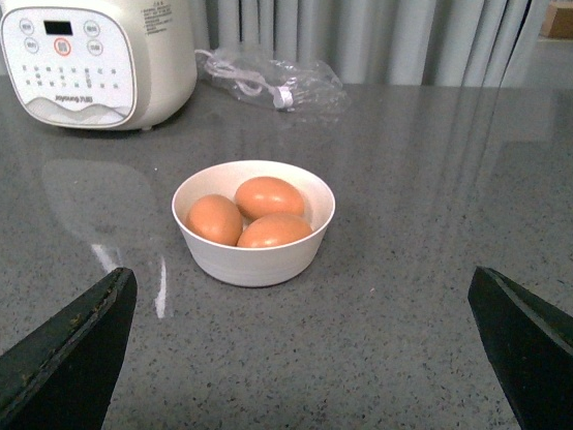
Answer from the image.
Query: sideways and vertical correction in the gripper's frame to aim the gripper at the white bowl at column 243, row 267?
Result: In the end effector's frame, pointing the fingers straight at the white bowl at column 243, row 267 calls for a shift of 2.0 centimeters left and 11.0 centimeters down.
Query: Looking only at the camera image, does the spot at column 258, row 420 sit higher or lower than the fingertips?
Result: The spot at column 258, row 420 is lower in the camera image.
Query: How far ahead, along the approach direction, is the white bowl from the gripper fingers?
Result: 13.0 centimeters forward.
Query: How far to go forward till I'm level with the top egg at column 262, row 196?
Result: Something like 20.2 centimeters.
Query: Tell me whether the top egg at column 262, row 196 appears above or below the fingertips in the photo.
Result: In the photo, the top egg at column 262, row 196 is above the fingertips.
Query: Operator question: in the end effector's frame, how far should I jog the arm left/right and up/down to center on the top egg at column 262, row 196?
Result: The in-plane displacement from the gripper axis to the top egg at column 262, row 196 amounts to 0.8 centimeters left and 10.0 centimeters down.
